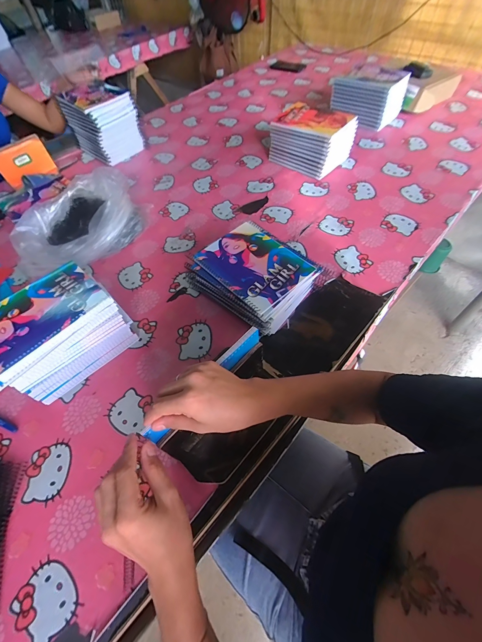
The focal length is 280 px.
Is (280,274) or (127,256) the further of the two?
(127,256)

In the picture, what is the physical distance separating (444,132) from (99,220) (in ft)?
3.97

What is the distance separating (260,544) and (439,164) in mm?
1140

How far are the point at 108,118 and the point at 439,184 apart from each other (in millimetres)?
1041

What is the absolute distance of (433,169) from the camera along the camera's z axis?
0.88m

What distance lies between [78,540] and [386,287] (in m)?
0.70

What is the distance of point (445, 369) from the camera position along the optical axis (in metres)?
1.49

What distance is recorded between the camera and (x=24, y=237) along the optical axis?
2.303 feet

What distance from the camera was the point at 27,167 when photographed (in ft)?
3.11

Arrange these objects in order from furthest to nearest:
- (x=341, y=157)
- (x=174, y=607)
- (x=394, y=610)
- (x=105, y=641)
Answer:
1. (x=341, y=157)
2. (x=105, y=641)
3. (x=174, y=607)
4. (x=394, y=610)

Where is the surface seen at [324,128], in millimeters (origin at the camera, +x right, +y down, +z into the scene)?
(230, -526, 778)

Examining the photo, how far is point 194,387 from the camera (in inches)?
12.10

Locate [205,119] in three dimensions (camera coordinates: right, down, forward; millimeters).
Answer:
(-145, -816, 1149)

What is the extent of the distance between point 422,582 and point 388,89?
130.9cm

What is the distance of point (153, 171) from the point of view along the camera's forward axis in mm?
962

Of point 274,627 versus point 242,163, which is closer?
point 274,627

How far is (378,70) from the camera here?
3.301ft

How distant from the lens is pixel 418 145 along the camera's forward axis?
976 millimetres

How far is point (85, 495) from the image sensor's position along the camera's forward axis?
44.2cm

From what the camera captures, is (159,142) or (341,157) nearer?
(341,157)

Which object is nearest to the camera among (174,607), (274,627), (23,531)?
(174,607)

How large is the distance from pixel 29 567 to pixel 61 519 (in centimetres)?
6.1

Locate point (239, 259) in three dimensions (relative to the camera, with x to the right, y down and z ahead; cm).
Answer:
(-0.3, -12.2, 56.3)
